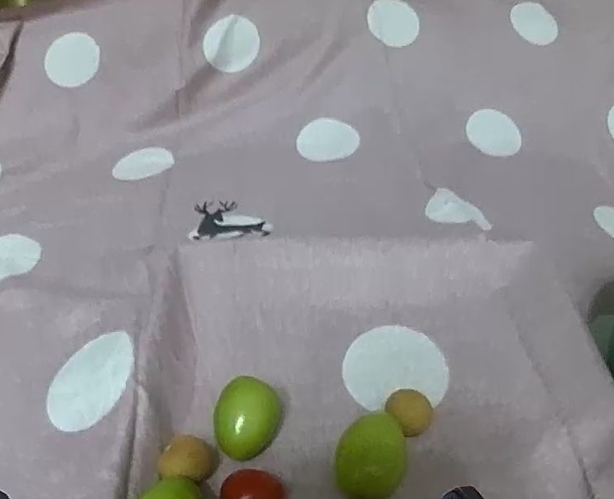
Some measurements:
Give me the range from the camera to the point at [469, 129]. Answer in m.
0.568

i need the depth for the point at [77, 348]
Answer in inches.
11.7

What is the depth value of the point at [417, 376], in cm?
30.2

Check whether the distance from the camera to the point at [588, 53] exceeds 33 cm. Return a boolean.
True

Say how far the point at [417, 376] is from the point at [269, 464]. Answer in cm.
10.9

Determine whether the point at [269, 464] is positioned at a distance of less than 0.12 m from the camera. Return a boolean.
False

